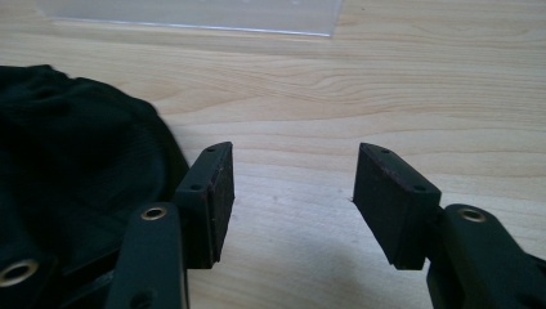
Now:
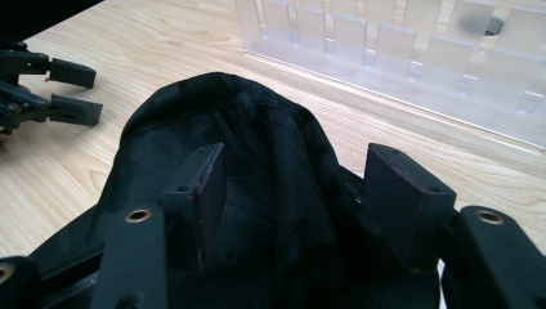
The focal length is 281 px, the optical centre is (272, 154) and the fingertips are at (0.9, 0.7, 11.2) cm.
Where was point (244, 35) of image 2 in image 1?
[47, 4]
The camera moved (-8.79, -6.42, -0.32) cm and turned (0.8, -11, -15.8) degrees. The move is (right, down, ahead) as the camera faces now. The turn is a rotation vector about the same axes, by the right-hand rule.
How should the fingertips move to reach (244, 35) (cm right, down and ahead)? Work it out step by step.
In image 1: (47, 4)
Lens distortion: small
With the camera's turn undone = (47, 4) rotated by (-0.8, 11, 15.8) degrees = (166, -18)
Disparity in x = 166 − 244 = -78 px
Pixels from centre = 166 − 272 = -106 px
Depth = (focal length × move right − pixels from centre × move ahead) ÷ disparity = (281 × (-8.79) − (-106) × (-0.32)) ÷ (-78) = (-2469.99 − 33.92) ÷ (-78) = -2503.91 ÷ (-78) = 32.1 cm
Right of the camera = (x − centre x) × depth ÷ focal length = (244 − 272) × 32.1 ÷ 281 = -3.2 cm
Down from the camera = (y − centre y) × depth ÷ focal length = (35 − 154) × 32.1 ÷ 281 = -13.6 cm
From the fingertips = (right, down, depth) − fingertips = (-3.2, -13.6, 32.1) − (0.9, 0.7, 11.2) = (-4.1, -14.3, 20.9) cm
Is that point where the fingertips would close? no
